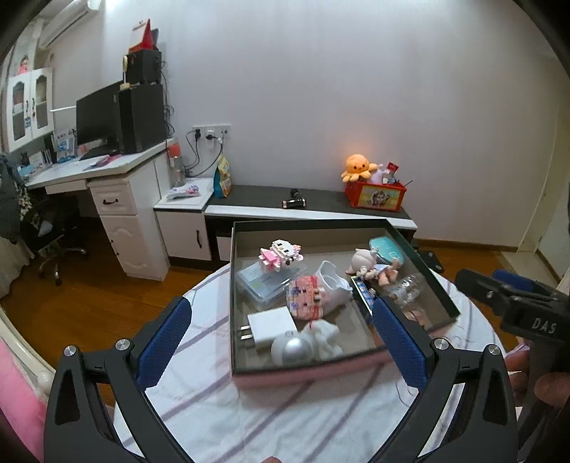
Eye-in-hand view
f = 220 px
camera range to the pink brick donut at pixel (306, 297): 23.7 cm
which nearer pixel (229, 93) vs the doll at pixel (374, 265): The doll at pixel (374, 265)
the pink brick donut at pixel (306, 297)–pixel (159, 397) distance: 20.4 cm
the silver ball at pixel (290, 351) camera distance: 18.6 cm
pixel (285, 124) z-depth: 114.3 cm
distance camera to the striped white cloth at pixel (249, 420): 15.5 cm
